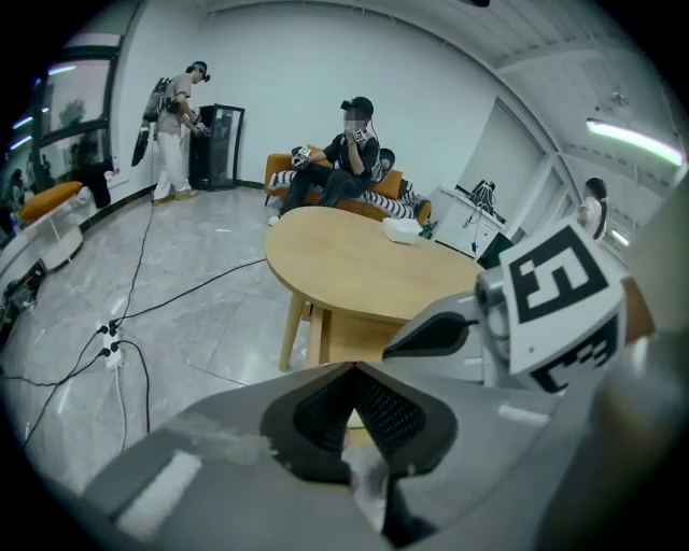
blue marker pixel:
Not in this picture
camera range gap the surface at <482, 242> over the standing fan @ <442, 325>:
No standing fan visible
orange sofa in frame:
Yep
